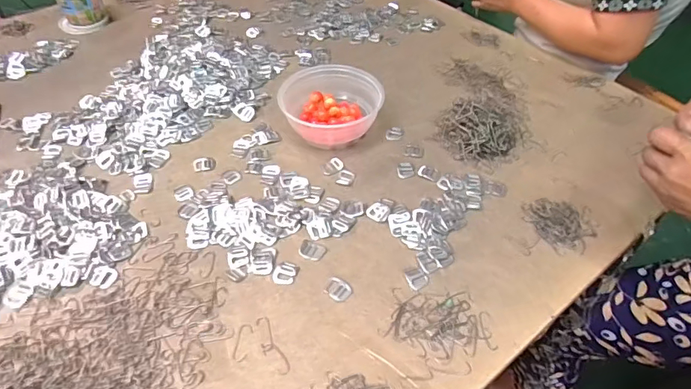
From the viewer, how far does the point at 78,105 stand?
83.4 centimetres

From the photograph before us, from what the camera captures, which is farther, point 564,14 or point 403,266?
point 564,14

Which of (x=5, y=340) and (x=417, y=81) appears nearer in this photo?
(x=5, y=340)

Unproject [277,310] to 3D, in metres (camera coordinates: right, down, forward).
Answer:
(-0.081, 0.138, 0.551)

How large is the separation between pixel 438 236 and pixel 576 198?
0.731 feet

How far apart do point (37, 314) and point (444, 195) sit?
1.785ft

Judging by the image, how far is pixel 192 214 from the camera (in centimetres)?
64.6

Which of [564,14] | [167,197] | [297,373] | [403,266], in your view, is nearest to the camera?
[297,373]

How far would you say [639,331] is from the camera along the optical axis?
722 millimetres

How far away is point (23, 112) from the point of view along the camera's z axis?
0.822 meters

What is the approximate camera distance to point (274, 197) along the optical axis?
67.2 cm

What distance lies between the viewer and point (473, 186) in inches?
27.01

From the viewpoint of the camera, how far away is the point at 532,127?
784 mm

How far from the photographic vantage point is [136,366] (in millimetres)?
501

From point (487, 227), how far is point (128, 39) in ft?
2.842

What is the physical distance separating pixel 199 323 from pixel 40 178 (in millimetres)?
368

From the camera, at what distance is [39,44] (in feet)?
3.251

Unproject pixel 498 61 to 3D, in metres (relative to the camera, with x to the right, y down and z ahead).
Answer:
(0.310, -0.269, 0.934)

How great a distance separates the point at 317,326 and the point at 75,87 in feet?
2.266

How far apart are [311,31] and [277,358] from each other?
2.442 ft

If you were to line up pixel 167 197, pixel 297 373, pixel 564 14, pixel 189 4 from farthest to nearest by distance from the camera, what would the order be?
pixel 189 4 > pixel 564 14 > pixel 167 197 > pixel 297 373

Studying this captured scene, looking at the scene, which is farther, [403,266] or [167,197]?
[167,197]

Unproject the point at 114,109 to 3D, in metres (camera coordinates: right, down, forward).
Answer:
(-0.406, -0.149, 0.808)
